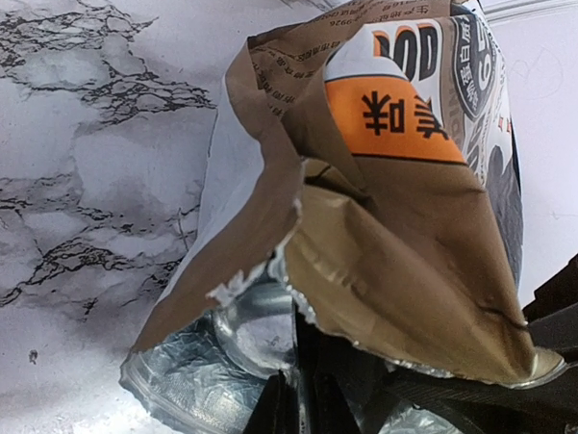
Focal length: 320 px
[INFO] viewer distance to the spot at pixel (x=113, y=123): 4.8 inches.
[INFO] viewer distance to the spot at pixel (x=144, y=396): 4.6 inches.
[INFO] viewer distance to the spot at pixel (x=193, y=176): 5.9 inches.
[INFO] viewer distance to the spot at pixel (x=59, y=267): 4.0 inches.
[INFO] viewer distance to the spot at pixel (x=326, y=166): 2.7 inches.
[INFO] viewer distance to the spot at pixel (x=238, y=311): 3.9 inches.
